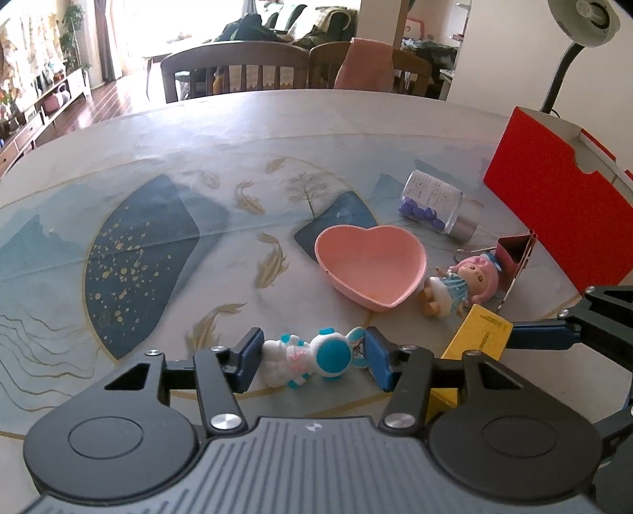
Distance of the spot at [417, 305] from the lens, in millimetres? 191 mm.
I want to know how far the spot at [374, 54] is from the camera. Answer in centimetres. 77.5 cm.
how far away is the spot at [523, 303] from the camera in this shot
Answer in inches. 7.9 in.
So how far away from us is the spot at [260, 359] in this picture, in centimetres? 13.6 cm.
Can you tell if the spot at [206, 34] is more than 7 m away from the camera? No.
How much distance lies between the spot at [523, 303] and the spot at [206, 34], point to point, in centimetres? 420.0 cm.
